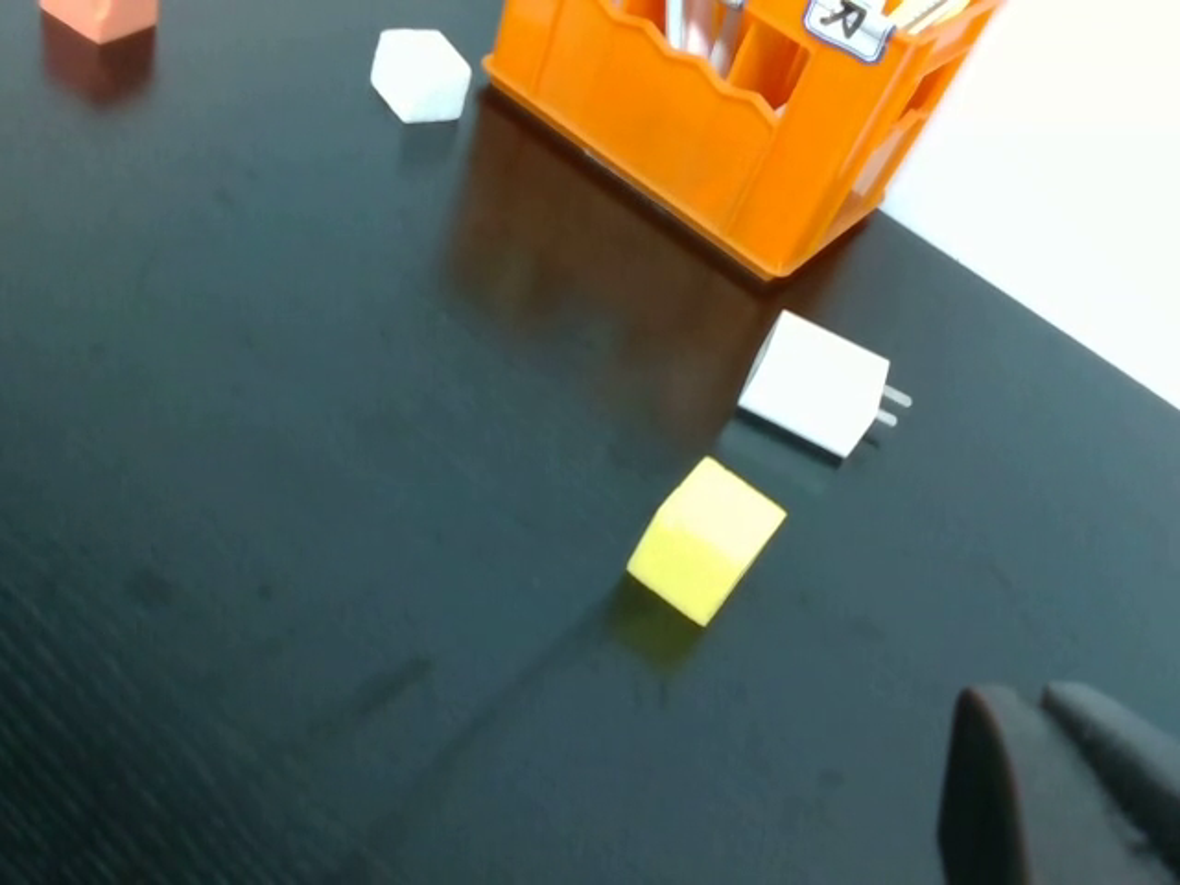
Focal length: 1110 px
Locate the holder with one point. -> x=701, y=129
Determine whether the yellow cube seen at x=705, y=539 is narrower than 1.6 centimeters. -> no
